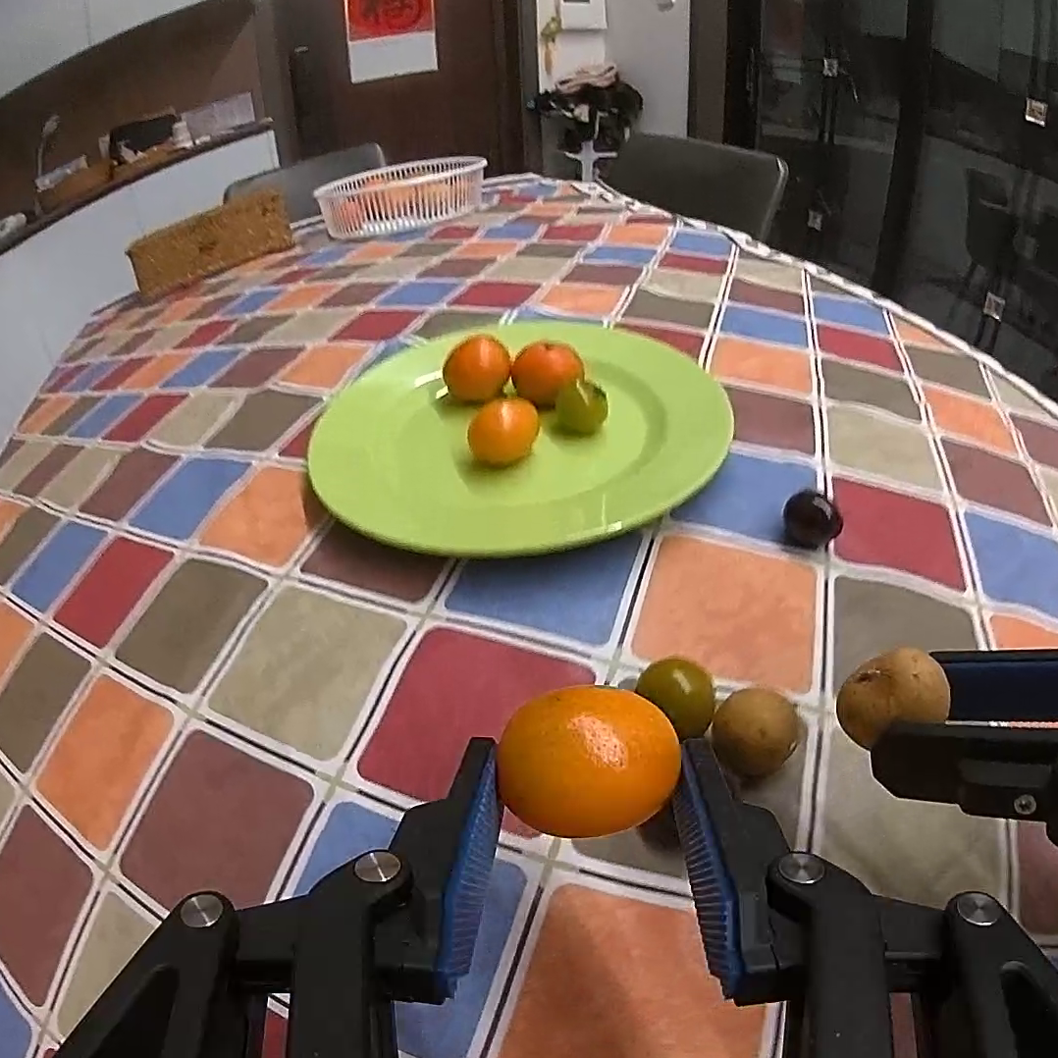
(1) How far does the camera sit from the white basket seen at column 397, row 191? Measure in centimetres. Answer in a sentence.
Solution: Along the camera's viewing axis, the white basket seen at column 397, row 191 is 65.7 centimetres out.
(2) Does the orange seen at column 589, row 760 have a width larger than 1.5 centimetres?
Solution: Yes
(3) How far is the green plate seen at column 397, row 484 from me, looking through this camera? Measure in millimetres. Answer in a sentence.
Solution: Relative to the camera, the green plate seen at column 397, row 484 sits at a depth of 277 millimetres.
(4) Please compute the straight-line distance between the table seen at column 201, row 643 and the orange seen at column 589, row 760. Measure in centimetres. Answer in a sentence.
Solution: The 3D distance between the table seen at column 201, row 643 and the orange seen at column 589, row 760 comes to 20.8 centimetres.
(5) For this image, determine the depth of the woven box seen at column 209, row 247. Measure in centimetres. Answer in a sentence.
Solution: The depth of the woven box seen at column 209, row 247 is 64.1 centimetres.
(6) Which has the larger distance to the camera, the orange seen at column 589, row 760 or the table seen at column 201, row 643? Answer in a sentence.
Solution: For the orange seen at column 589, row 760 versus the table seen at column 201, row 643, the deeper object is the table.
